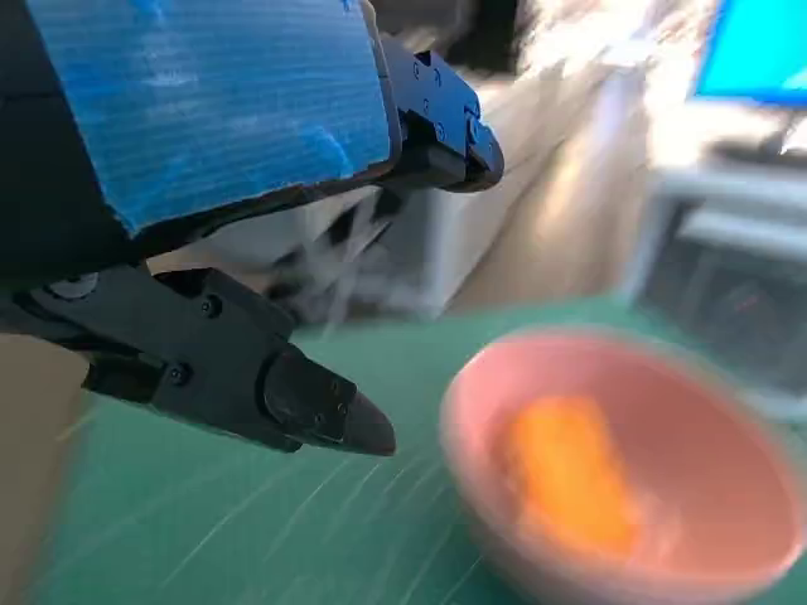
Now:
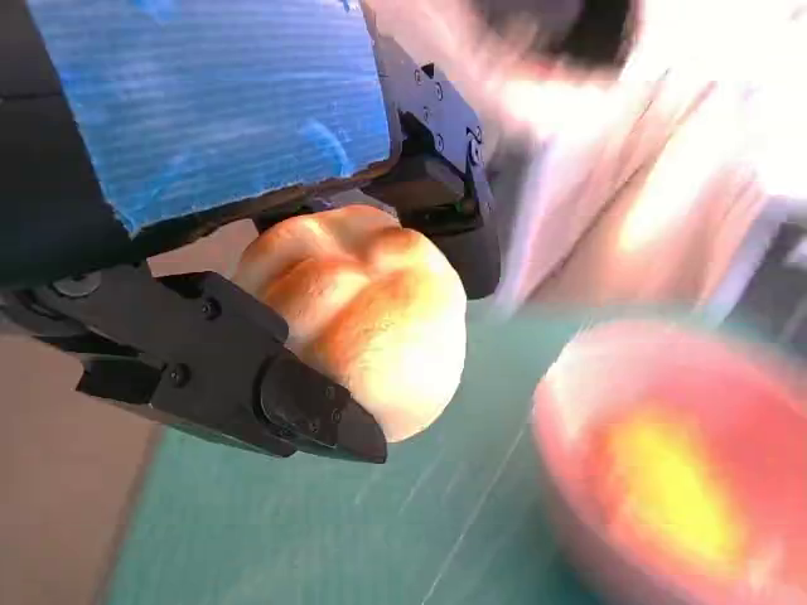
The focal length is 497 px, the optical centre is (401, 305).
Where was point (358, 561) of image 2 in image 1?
[314, 584]
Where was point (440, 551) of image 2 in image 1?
[393, 562]
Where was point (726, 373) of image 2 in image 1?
[640, 360]
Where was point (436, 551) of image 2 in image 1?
[390, 563]
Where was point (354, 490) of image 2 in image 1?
[305, 515]
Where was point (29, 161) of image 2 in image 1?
on the gripper
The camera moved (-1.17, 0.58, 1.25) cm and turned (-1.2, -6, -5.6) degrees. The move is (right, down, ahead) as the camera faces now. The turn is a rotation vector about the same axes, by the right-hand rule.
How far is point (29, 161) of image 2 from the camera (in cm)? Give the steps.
Match in image 1: it moves with the camera, so can't triangulate
Depth ≈ 5.0 cm
